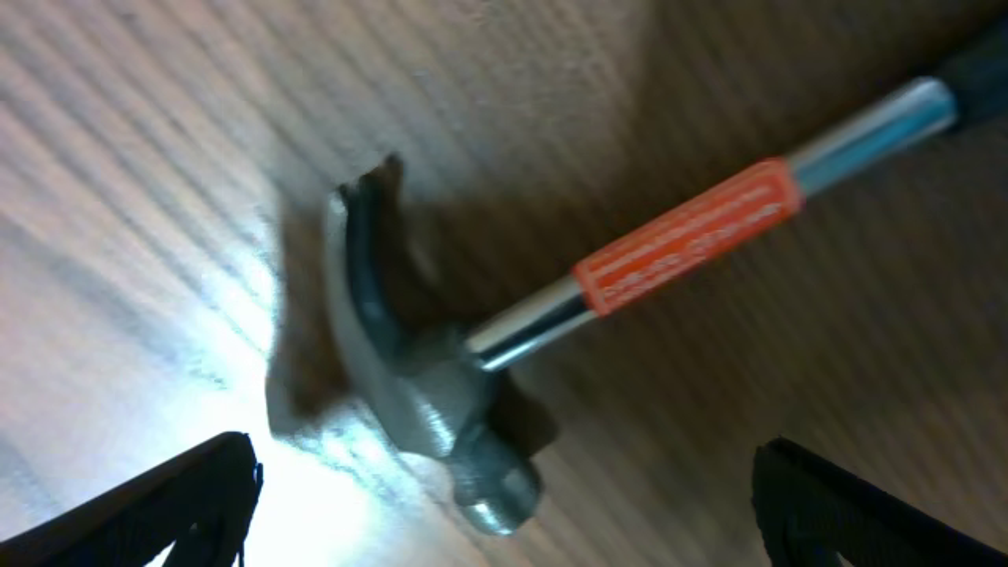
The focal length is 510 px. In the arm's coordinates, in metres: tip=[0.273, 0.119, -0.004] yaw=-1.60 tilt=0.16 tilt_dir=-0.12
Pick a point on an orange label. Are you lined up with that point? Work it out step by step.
Orange label: pixel (704, 227)
Spot straight below the gripper: (502, 465)
Offset right in the picture ≈ 0.031 m
Offset up in the picture ≈ 0.046 m
Picture right, in the arm's axes = (cos(yaw), sin(yaw)) = (cos(-1.60), sin(-1.60)) = (-0.029, -1.000)
Picture up, in the arm's axes = (-sin(yaw), cos(yaw)) = (1.000, -0.029)
Move = offset right · picture right + offset up · picture up = 0.031 · (-0.029, -1.000) + 0.046 · (1.000, -0.029) = (0.045, -0.032) m
Goal = tip + move = (0.273, 0.119) + (0.045, -0.032) = (0.318, 0.087) m
Distance to move = √(0.045² + (-0.032)²) = 0.055 m
Lined up (within 0.02 m)? 0.055 ≥ 0.02, so no
